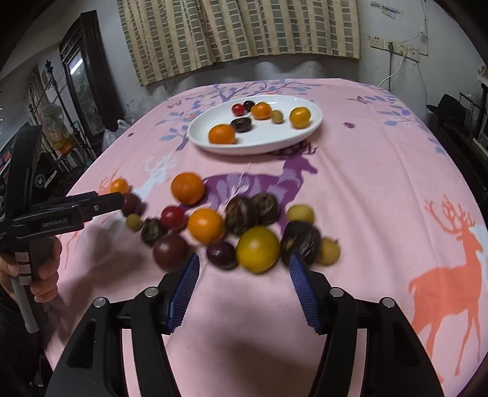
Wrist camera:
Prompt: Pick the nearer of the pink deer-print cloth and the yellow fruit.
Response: the yellow fruit

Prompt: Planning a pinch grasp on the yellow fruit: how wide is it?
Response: around 3.6cm

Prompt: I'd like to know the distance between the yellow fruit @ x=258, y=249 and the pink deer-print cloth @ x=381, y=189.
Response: around 17.8cm

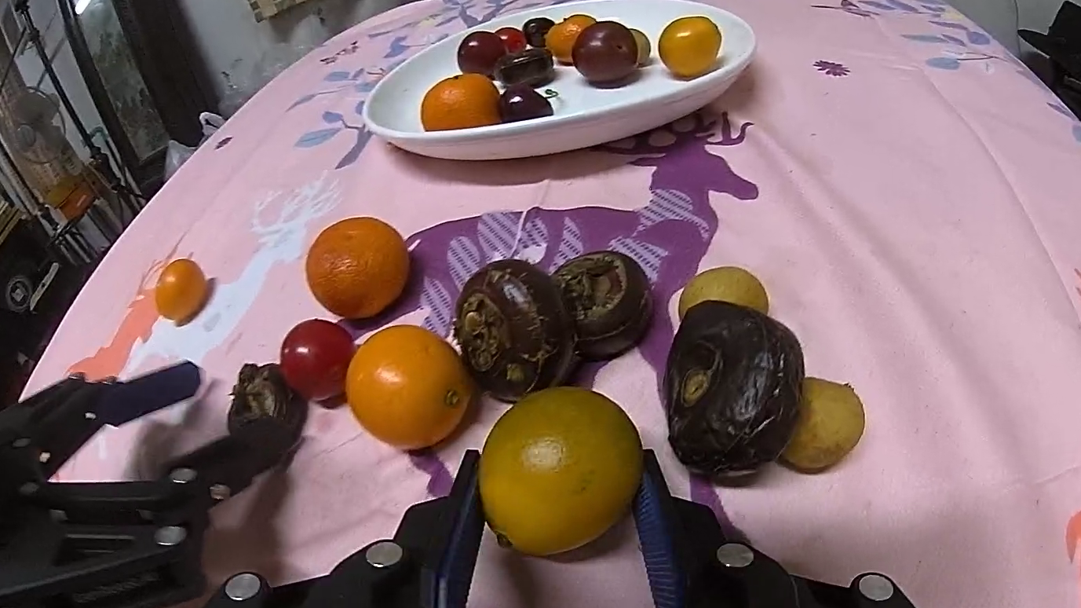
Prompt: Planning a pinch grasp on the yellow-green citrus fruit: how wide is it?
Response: around 3.8cm

